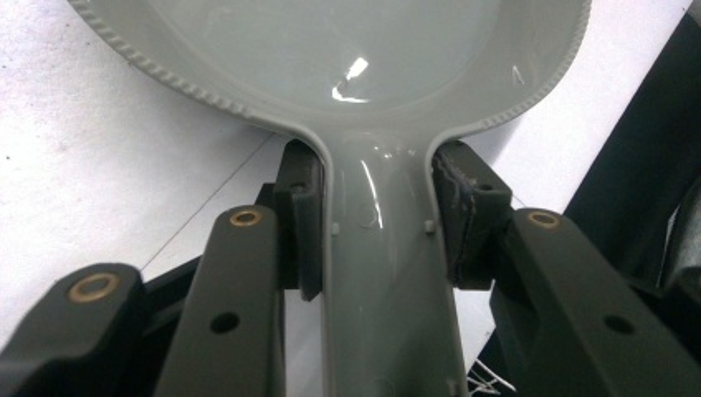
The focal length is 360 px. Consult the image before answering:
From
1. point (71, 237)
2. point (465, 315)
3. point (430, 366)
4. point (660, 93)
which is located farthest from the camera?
point (660, 93)

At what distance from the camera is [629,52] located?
0.558 feet

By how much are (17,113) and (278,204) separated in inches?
3.56

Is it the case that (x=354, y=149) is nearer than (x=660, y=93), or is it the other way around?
(x=354, y=149)

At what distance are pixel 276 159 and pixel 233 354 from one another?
3.19 inches

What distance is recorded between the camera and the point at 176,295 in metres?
0.073

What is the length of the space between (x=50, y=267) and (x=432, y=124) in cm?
11.9

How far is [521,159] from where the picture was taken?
0.145m

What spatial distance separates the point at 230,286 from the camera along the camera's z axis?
60 mm

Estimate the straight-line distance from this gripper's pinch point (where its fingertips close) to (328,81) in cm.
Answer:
3.8

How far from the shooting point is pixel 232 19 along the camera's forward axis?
113mm

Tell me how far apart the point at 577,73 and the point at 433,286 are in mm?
134

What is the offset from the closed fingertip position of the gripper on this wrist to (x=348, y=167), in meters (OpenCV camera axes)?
(-0.005, -0.004, -0.008)

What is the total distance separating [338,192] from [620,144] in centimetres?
20.7

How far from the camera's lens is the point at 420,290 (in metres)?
0.089

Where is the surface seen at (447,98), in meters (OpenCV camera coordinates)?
(0.033, -0.035, 0.124)

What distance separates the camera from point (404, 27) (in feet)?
0.424

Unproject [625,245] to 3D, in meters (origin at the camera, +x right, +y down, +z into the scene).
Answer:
(0.165, 0.028, 0.213)

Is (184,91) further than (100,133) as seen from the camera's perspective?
No

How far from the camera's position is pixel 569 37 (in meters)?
0.116

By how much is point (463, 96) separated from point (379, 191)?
5.1 centimetres

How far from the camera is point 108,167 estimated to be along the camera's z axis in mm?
109

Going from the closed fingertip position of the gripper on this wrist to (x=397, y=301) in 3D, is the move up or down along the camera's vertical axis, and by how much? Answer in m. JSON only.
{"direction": "down", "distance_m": 0.030}

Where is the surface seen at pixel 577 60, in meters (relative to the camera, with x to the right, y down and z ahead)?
(0.103, -0.063, 0.161)

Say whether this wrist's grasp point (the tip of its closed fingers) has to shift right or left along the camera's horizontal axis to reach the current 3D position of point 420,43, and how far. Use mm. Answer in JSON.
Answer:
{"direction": "right", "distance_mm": 21}

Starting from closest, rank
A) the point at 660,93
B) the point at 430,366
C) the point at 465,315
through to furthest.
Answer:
1. the point at 430,366
2. the point at 465,315
3. the point at 660,93

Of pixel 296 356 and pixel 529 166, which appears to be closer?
pixel 296 356
